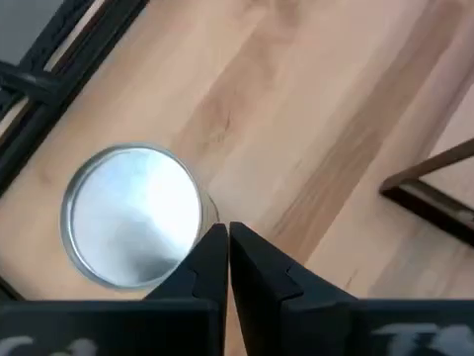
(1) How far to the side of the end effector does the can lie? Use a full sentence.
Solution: I need to move sideways to line up with the can, and the move is 3.5 cm left.
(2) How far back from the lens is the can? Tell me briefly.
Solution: The camera is separated from the can by 14.2 cm.
